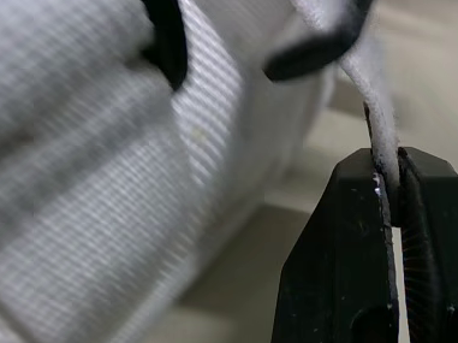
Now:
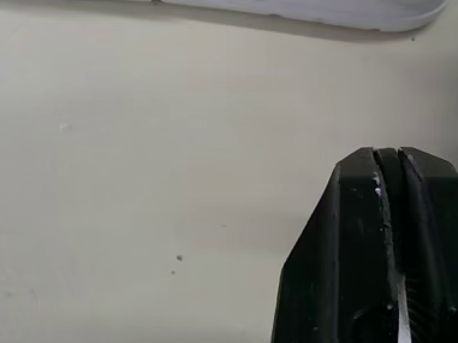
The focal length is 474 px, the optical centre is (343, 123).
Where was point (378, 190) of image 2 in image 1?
on the gripper
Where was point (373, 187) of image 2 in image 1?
on the gripper
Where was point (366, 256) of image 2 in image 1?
on the gripper
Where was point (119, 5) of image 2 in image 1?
out of view
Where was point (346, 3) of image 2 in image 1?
out of view
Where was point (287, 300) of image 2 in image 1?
on the gripper
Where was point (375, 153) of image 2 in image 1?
on the gripper
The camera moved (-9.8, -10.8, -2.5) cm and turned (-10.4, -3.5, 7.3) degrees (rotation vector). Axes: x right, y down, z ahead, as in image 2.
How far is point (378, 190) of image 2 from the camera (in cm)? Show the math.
In image 1: it moves with the camera, so can't triangulate
Estimated depth ≈ 7.5 cm
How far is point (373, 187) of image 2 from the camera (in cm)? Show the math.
In image 1: it moves with the camera, so can't triangulate
Estimated depth ≈ 7.5 cm
